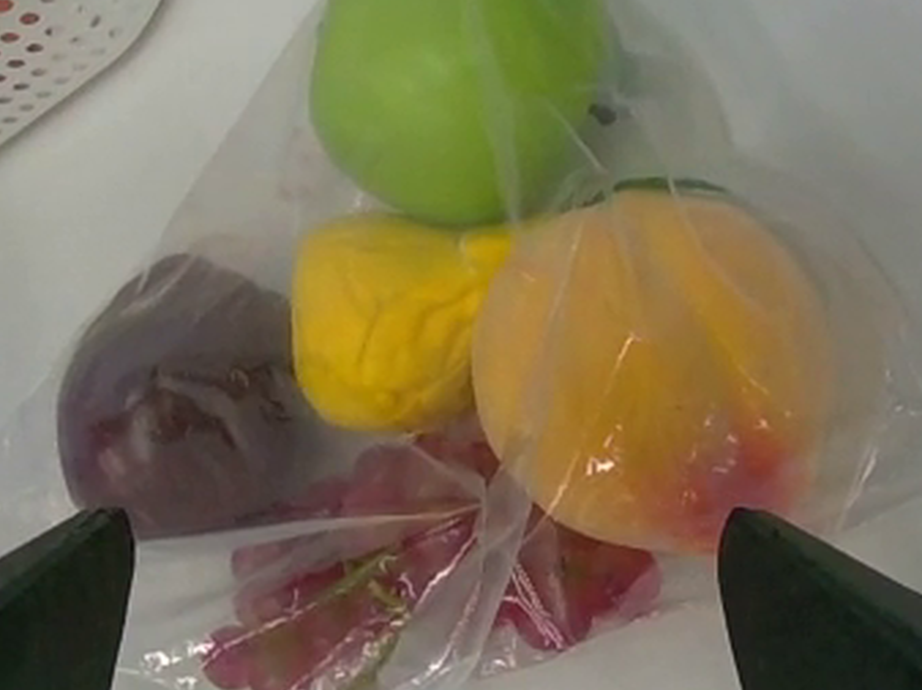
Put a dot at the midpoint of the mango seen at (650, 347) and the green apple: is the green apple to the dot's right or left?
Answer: left
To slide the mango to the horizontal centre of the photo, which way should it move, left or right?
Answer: left
